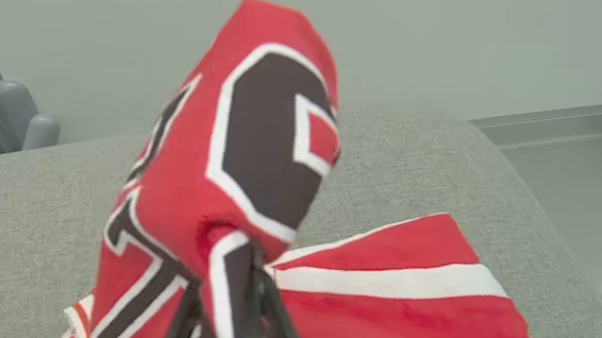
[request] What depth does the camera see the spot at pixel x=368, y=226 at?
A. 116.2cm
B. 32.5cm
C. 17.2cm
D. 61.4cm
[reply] B
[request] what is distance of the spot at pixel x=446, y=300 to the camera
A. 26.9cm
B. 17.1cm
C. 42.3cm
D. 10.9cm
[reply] A
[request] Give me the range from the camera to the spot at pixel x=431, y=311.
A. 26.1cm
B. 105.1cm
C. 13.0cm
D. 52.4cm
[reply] A
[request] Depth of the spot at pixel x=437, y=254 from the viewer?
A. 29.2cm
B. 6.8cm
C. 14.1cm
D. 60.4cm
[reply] A
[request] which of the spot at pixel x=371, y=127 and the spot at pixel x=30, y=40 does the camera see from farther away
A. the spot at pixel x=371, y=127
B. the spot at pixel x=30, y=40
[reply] B
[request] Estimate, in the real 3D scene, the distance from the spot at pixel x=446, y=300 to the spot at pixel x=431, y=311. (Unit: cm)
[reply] 1.2cm
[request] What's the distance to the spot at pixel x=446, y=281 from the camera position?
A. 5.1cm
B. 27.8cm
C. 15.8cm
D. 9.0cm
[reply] B
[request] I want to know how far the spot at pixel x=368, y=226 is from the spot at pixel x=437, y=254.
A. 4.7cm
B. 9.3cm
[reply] A
